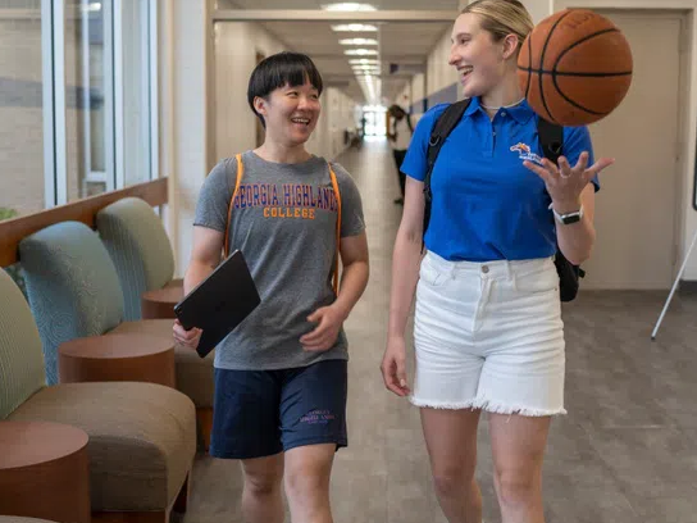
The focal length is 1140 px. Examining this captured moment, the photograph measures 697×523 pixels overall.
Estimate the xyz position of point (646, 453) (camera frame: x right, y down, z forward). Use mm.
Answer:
(1312, 844, 5039)

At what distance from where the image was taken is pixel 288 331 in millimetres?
2836

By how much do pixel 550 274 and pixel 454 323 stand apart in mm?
255

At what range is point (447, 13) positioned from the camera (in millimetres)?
9193

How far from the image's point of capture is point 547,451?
16.5 ft

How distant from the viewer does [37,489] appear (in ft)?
9.60

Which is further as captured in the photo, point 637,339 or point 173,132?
point 173,132

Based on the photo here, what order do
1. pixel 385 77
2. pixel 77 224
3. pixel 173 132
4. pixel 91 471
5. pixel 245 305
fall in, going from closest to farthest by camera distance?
pixel 245 305
pixel 91 471
pixel 77 224
pixel 173 132
pixel 385 77

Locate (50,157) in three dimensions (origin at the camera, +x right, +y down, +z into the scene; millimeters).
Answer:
(-1532, -537, 5826)

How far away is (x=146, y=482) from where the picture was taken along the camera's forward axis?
3.48 meters

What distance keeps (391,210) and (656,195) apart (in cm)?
685

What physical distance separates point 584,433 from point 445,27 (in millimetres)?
5024

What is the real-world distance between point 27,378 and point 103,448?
53cm

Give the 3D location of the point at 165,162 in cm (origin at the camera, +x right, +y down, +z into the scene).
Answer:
(-149, -81, 928)

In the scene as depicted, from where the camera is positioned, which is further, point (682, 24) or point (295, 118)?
point (682, 24)

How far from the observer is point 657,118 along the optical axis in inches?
403

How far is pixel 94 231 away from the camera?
5.63 meters

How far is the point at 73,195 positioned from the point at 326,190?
3652 millimetres

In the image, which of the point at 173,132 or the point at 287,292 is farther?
the point at 173,132

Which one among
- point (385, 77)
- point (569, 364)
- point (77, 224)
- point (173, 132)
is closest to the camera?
point (77, 224)

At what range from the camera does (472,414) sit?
2.85 metres

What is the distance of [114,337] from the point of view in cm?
458

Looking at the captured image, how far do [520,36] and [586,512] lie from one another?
2154 millimetres
